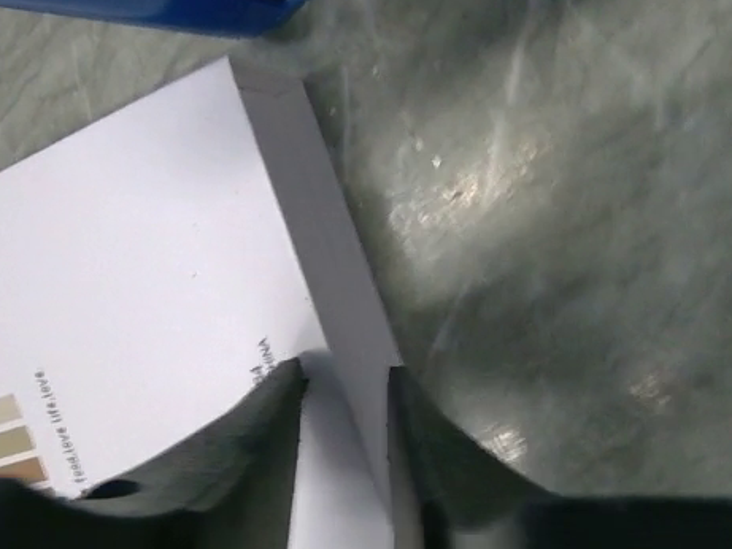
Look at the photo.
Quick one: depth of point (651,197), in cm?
I'd estimate 16 cm.
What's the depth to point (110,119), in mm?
Its depth is about 161 mm.
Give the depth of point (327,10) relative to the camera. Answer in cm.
Approximately 18 cm.
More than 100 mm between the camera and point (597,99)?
yep
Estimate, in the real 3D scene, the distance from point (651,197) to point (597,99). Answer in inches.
My estimate is 1 in.
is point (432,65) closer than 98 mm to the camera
nope
